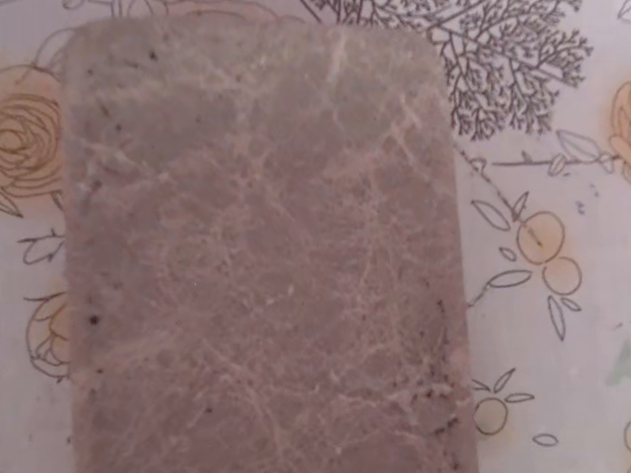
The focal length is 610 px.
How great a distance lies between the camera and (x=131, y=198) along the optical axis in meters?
0.10

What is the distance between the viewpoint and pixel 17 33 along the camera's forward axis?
0.14 meters

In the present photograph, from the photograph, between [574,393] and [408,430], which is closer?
[408,430]

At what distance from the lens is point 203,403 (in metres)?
0.10

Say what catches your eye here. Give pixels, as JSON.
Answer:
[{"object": "marbled taupe glasses case", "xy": [277, 395]}]

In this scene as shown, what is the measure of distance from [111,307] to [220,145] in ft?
0.10

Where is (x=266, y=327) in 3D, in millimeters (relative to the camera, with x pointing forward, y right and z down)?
(100, -8, 14)

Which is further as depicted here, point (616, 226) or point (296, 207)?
point (616, 226)

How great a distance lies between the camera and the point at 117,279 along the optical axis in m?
0.10

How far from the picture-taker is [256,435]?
0.315ft

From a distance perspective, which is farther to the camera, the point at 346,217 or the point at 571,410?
the point at 571,410

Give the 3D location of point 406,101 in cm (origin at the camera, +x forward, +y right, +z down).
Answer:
(11.0, 1.6, -2.1)

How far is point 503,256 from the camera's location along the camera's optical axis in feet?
0.46

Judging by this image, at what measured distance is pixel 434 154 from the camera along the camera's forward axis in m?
0.11

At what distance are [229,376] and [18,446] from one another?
2.22 inches

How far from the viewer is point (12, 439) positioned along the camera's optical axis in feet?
0.41

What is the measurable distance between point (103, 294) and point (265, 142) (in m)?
0.03

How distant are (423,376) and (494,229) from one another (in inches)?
2.10
